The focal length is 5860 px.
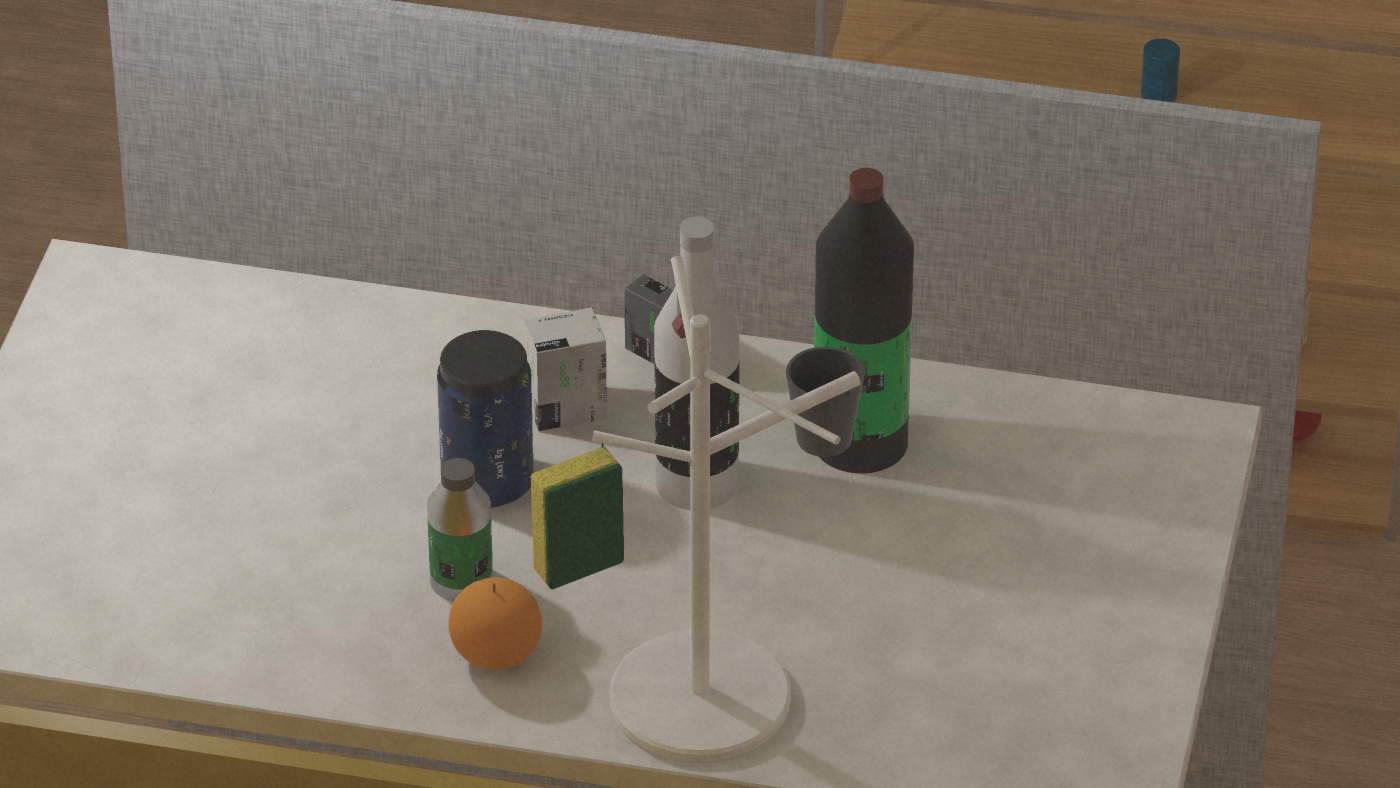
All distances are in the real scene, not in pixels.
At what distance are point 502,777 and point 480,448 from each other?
3.650 ft

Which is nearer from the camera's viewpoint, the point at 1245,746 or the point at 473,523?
the point at 473,523

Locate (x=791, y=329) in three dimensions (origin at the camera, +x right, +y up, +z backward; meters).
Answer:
(0.091, 0.064, -5.815)

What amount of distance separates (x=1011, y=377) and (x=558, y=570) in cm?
65.9

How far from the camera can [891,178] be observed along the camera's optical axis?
18.578 feet

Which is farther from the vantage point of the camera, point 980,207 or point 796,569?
point 980,207

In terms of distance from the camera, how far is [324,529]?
5.30 meters

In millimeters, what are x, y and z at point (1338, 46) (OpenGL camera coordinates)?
(795, 433, -7291)

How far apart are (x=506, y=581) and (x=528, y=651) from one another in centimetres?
6.5

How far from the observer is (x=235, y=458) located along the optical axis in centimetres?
537.0

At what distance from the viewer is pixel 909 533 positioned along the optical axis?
5.29m

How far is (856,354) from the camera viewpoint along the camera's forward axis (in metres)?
5.26

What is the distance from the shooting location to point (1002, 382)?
5.45 metres

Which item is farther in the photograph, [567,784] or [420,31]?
[567,784]

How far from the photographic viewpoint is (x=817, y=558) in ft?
17.28

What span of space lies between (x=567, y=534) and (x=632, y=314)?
1.778 feet

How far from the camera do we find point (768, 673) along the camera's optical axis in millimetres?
5134

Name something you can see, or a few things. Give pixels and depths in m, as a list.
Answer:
- cup [829, 411]: 4.995 m
- jar [488, 411]: 5.235 m
